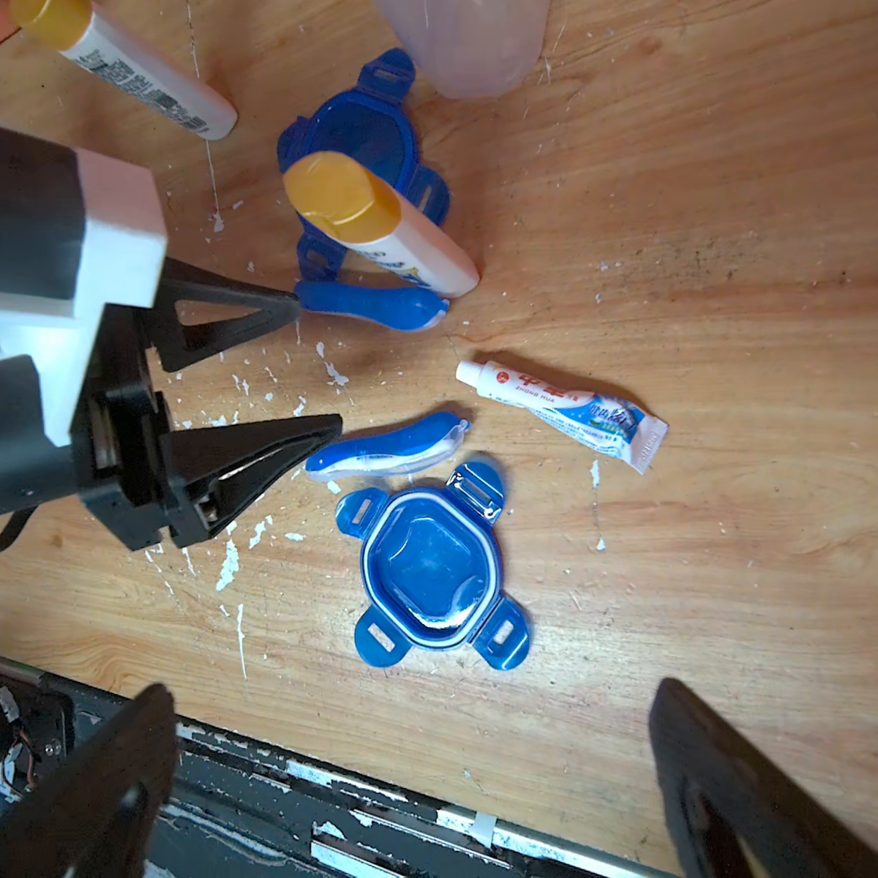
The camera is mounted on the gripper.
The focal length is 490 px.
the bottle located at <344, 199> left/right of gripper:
left
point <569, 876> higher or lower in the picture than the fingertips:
lower
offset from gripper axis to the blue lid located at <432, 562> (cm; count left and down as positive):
[-0.8, 10.4]
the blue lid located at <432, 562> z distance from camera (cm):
28.5
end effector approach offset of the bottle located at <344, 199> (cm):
12.1
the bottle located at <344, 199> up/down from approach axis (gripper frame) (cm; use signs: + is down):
-7.8
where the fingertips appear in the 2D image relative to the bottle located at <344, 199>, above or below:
below
